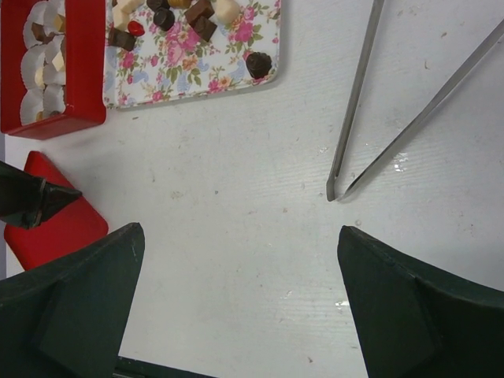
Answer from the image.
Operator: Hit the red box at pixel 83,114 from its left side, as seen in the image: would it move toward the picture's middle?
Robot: yes
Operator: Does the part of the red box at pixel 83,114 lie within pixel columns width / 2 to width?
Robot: no
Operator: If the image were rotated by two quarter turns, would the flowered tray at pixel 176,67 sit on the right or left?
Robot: right
